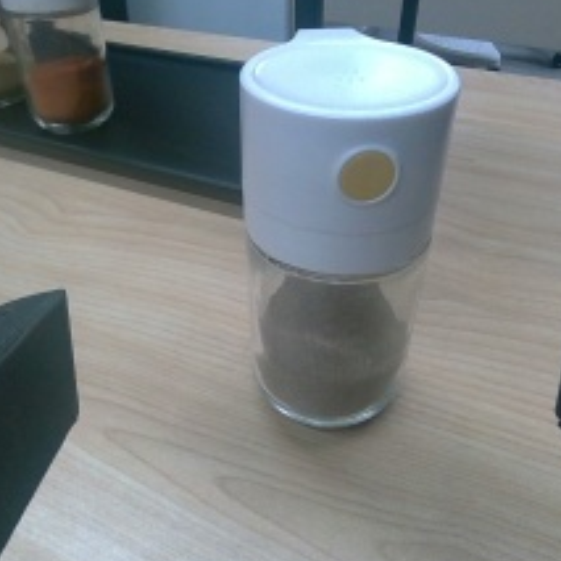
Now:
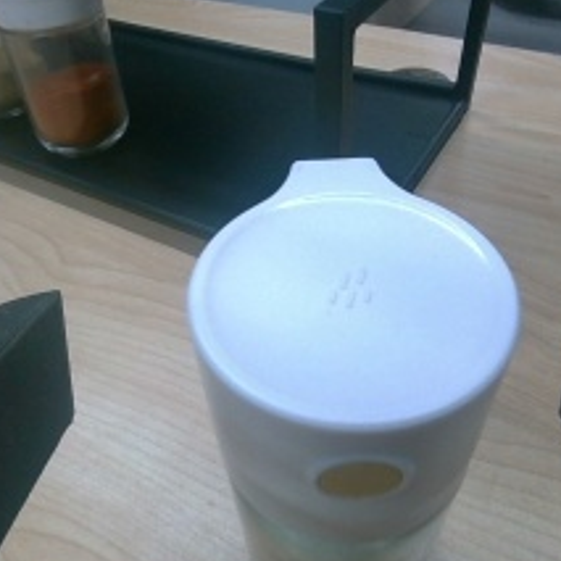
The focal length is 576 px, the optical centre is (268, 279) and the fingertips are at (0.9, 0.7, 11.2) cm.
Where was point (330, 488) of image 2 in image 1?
[346, 190]
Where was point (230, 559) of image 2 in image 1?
[239, 401]
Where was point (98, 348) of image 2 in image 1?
[103, 269]
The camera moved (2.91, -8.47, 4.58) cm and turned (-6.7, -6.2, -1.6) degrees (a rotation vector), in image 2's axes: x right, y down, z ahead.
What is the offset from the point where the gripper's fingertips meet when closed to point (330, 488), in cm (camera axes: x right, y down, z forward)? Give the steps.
Same point in image 1: (346, 190)
Lens distortion: small
With the camera's turn undone = (346, 190) rotated by (6.7, 6.2, 1.6) degrees = (417, 120)
Shift in y = 120 - 488 = -368 px
Pixels from centre = 120 - 279 = -159 px
Depth = (focal length · move down - pixels from centre · move ahead) / shift = (576 · (-8.47) - (-159) · 4.58) / (-368) = (-4878.72 - (-728.22)) / (-368) = -4150.5 / (-368) = 11.3 cm
Right of the camera = (x - centre x) · depth / focal length = (330 - 268) · 11.3 / 576 = 1.2 cm
Down from the camera = (y - centre y) · depth / focal length = (488 - 279) · 11.3 / 576 = 4.1 cm
Offset = (right, down, depth) - fingertips = (1.2, 4.1, 11.3) - (0.9, 0.7, 11.2) = (0.3, 3.4, 0.1) cm
If I closed now, would that point be between the fingertips? no
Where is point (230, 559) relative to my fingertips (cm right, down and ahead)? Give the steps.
Same point in image 1: (239, 401)
Lens distortion: small
With the camera's turn undone = (239, 401) rotated by (6.7, 6.2, 1.6) degrees = (299, 332)
Shift in y = 332 - 559 = -227 px
Pixels from centre = 332 - 279 = 53 px
Depth = (focal length · move down - pixels from centre · move ahead) / shift = (576 · (-8.47) - 53 · 4.58) / (-227) = (-4878.72 - 242.74) / (-227) = -5121.46 / (-227) = 22.6 cm
Right of the camera = (x - centre x) · depth / focal length = (230 - 268) · 22.6 / 576 = -1.5 cm
Down from the camera = (y - centre y) · depth / focal length = (559 - 279) · 22.6 / 576 = 11.0 cm
Offset = (right, down, depth) - fingertips = (-1.5, 11.0, 22.6) - (0.9, 0.7, 11.2) = (-2.4, 10.3, 11.4) cm
If I closed now, would that point be between the fingertips? no
